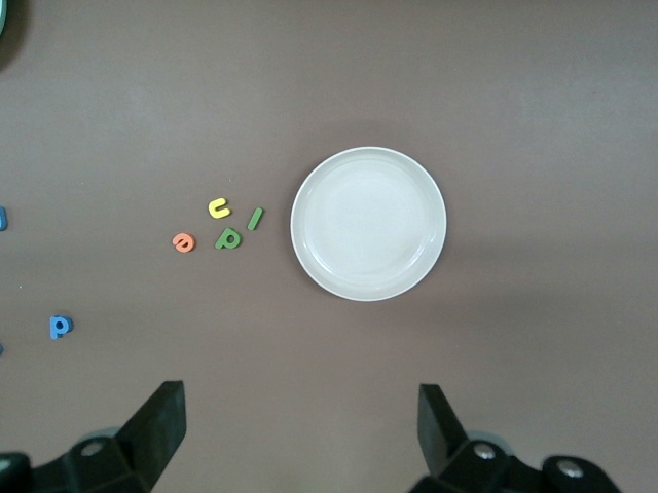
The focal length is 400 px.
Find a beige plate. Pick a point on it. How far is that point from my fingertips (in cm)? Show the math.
Where the fingertips would meet: at (305, 392), depth ≈ 16.4 cm
Beige plate: at (369, 222), depth ≈ 52.6 cm
Forward = object depth - fingertip depth = 52.6 - 16.4 = 36.2 cm
Right of the fingertips ≈ 6.1 cm
Down from the fingertips ≈ -9.4 cm
Distance = √(forward² + right² + down²) = √(36.2² + 6.1² + (-9.4)²) = 37.9 cm
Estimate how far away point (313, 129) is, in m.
0.505
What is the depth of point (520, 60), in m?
0.490
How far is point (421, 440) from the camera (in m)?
0.142
